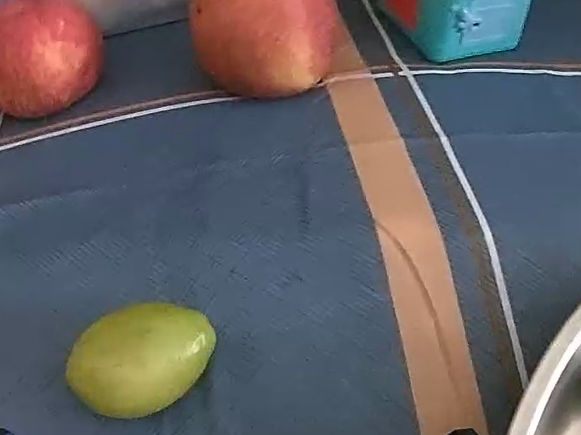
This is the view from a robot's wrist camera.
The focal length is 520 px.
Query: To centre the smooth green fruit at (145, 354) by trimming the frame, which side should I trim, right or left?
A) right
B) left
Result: A
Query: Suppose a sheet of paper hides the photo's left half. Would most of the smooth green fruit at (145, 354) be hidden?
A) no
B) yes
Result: B
